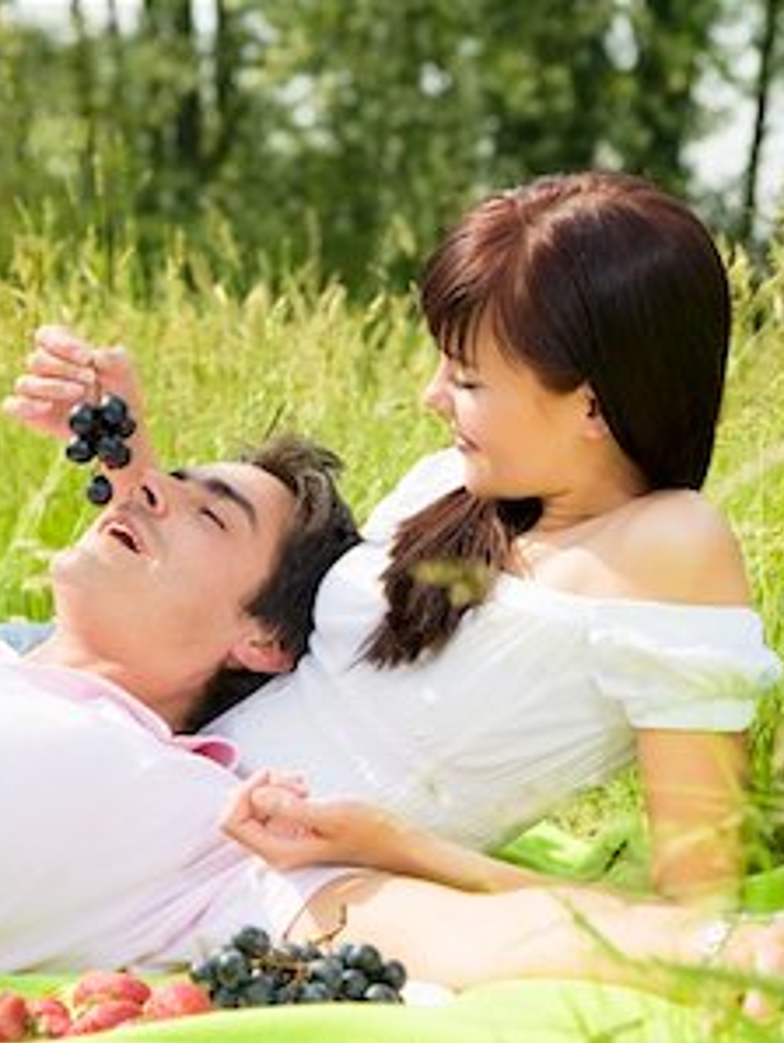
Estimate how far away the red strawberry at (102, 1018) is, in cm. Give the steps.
Opposite edges: (69, 1028), (142, 1006)
Actual span ~ 7.0 cm
Span in pixels = sqrt((142 - 69)**2 + (1028 - 1006)**2) = 76 px
Focal length ~ 2810 px
Distance from the camera = focal length * actual span / span in pixels = 2810 * 7.0 / 76 = 258.8 cm
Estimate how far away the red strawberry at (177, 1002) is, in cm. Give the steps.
Opposite edges: (142, 1008), (210, 998)
Actual span ~ 6.4 cm
Span in pixels = sqrt((210 - 142)**2 + (1008 - 998)**2) = 69 px
Distance from the camera = focal length * actual span / span in pixels = 2810 * 6.4 / 69 = 260.6 cm
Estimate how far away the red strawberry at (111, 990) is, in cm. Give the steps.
Opposite edges: (73, 989), (150, 990)
Actual span ~ 7.3 cm
Span in pixels = sqrt((150 - 73)**2 + (990 - 989)**2) = 77 px
Distance from the camera = focal length * actual span / span in pixels = 2810 * 7.3 / 77 = 266.4 cm
